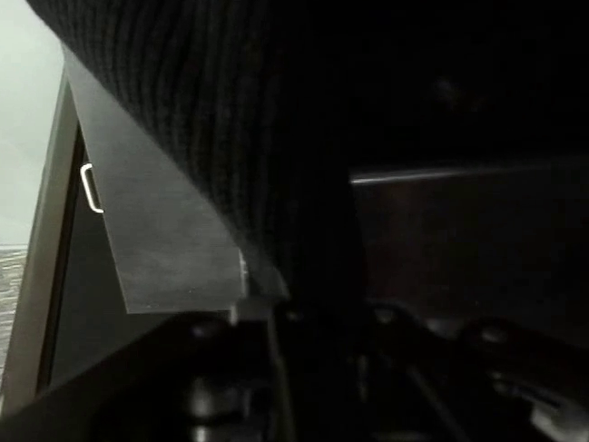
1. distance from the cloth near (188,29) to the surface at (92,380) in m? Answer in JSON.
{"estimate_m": 0.085}
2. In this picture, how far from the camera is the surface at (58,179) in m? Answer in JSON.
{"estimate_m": 1.228}
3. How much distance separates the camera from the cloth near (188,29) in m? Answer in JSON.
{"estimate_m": 0.150}
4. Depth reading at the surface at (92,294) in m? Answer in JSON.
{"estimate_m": 1.084}
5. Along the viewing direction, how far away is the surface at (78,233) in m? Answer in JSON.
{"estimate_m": 1.150}
